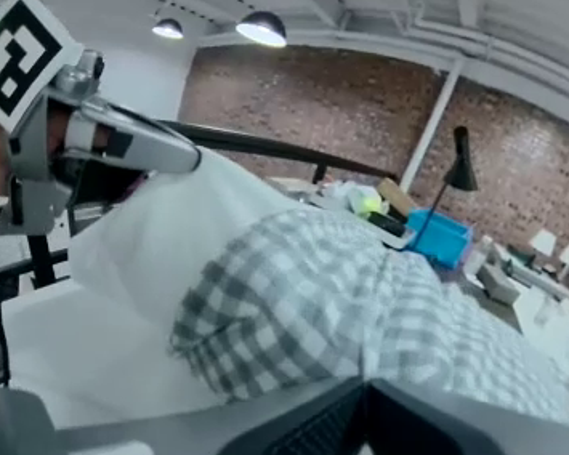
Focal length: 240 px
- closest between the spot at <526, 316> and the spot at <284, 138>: The spot at <526, 316>.
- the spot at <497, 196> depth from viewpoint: 1.94 m.
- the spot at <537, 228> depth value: 1.65 m.
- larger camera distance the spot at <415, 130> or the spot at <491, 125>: The spot at <415, 130>.
